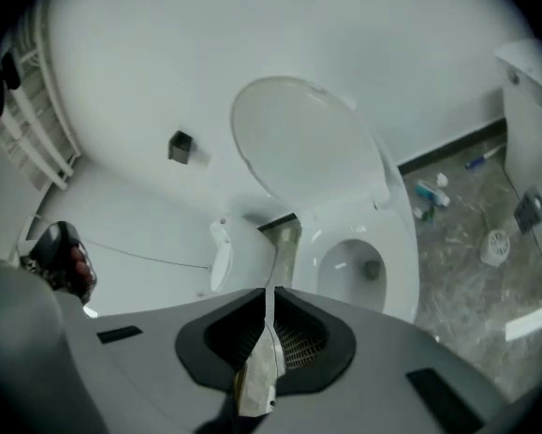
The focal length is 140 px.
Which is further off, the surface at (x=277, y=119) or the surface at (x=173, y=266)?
The surface at (x=173, y=266).
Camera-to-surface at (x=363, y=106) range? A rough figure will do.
416 millimetres.
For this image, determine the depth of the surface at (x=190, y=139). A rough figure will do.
703 millimetres.
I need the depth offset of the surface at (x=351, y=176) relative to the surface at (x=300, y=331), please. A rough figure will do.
266 millimetres.
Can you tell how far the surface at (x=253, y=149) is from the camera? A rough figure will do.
390 millimetres.
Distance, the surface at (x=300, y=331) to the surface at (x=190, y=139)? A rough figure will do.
958 millimetres.
